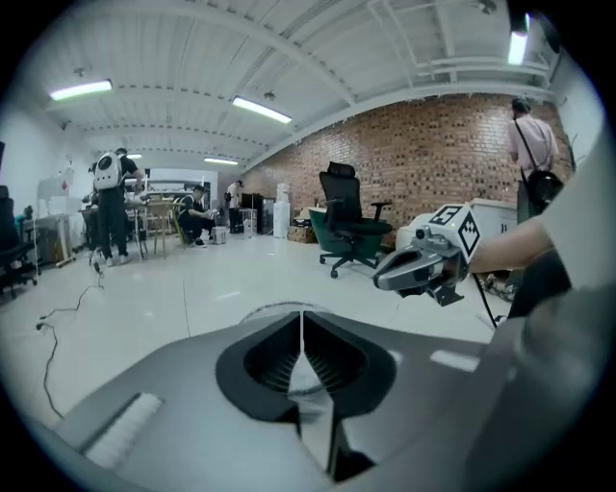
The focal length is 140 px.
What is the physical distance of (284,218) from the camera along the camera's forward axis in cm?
331.8

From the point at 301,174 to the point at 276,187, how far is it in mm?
1038

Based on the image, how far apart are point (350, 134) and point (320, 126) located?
85.3 cm

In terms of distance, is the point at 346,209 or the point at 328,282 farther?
the point at 346,209

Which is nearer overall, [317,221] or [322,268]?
[322,268]

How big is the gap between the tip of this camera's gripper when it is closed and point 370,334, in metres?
0.056

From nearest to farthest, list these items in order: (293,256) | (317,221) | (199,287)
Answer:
1. (199,287)
2. (293,256)
3. (317,221)

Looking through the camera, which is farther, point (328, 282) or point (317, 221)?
point (317, 221)

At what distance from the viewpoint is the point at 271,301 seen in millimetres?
821

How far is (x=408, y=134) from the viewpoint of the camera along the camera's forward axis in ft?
5.145

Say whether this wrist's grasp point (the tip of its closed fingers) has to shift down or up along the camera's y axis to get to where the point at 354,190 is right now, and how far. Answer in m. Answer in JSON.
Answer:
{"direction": "up", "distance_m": 0.660}

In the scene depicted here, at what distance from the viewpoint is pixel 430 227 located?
0.195 metres

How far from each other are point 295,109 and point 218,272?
3.470m

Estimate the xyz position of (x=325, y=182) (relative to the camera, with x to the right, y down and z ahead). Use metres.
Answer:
(0.238, -0.663, 1.466)

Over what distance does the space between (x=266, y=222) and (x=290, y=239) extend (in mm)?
1235

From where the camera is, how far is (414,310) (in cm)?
65.8

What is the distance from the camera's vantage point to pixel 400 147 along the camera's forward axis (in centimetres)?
170.4

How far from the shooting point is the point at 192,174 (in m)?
4.548

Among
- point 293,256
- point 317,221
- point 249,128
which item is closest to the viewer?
point 293,256

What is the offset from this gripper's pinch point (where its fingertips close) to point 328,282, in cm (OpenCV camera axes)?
(18.8, 24.8, 98.5)

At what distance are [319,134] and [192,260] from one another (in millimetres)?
3346

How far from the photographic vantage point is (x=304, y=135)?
3029mm

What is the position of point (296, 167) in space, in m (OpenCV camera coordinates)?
(-0.156, -1.868, 3.294)

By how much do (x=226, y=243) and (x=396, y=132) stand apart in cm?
349.9

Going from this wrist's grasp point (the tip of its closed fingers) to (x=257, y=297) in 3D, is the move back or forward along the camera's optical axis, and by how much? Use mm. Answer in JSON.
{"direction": "forward", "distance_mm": 745}

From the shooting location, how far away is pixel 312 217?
226.8 cm

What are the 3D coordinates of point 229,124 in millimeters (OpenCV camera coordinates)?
(-1871, -3053, 2832)
